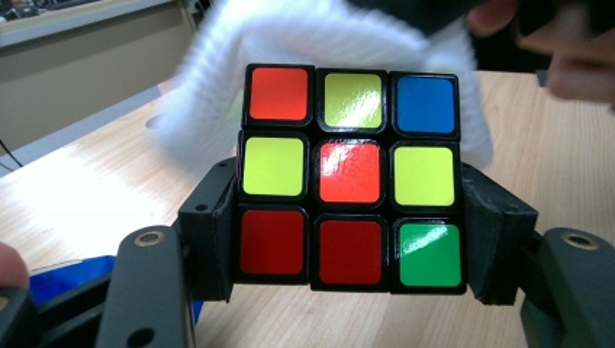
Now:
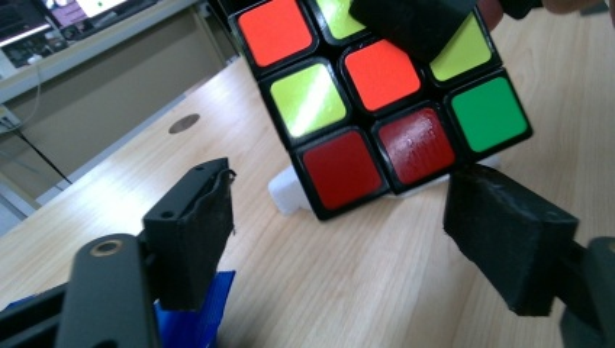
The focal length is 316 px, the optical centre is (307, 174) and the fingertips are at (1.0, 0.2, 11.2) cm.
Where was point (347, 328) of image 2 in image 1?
[315, 343]
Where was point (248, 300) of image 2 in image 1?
[218, 308]
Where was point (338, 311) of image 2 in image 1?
[307, 327]
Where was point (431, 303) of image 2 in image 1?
[393, 331]
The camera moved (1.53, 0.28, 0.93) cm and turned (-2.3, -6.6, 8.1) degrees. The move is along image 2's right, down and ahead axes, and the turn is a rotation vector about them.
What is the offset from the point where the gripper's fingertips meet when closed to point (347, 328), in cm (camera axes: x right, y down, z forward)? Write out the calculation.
Same point in image 1: (315, 343)
Lens distortion: small
Without the rotation = (315, 343) rotated by (2.3, 6.6, -8.1) degrees = (374, 324)
Parallax in x = 374 − 347 = 27 px
Pixels from centre = 374 − 307 = 67 px
Depth = (focal length × move right − pixels from centre × move ahead) / parallax = (316 × 1.53 − 67 × 0.93) / 27 = (483.48 − 62.31) / 27 = 421.17 / 27 = 15.6 cm
Right of the camera = (x − centre x) × depth / focal length = (347 − 307) × 15.6 / 316 = 2.0 cm
Down from the camera = (y − centre y) × depth / focal length = (328 − 174) × 15.6 / 316 = 7.6 cm
Offset = (right, down, depth) − fingertips = (2.0, 7.6, 15.6) − (1.0, 0.2, 11.2) = (1.0, 7.4, 4.4) cm
Is that point where the fingertips would close? no
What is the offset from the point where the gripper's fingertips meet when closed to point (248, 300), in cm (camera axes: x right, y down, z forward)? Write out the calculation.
Same point in image 1: (218, 308)
Lens distortion: small
Without the rotation = (218, 308) rotated by (2.3, 6.6, -8.1) degrees = (275, 299)
Parallax in x = 275 − 248 = 27 px
Pixels from centre = 275 − 307 = -32 px
Depth = (focal length × move right − pixels from centre × move ahead) / parallax = (316 × 1.53 − (-32) × 0.93) / 27 = (483.48 − (-29.76)) / 27 = 513.24 / 27 = 19.0 cm
Right of the camera = (x − centre x) × depth / focal length = (248 − 307) × 19.0 / 316 = -3.5 cm
Down from the camera = (y − centre y) × depth / focal length = (300 − 174) × 19.0 / 316 = 7.6 cm
Offset = (right, down, depth) − fingertips = (-3.5, 7.6, 19.0) − (1.0, 0.2, 11.2) = (-4.5, 7.4, 7.8) cm
Is that point where the fingertips would close? no
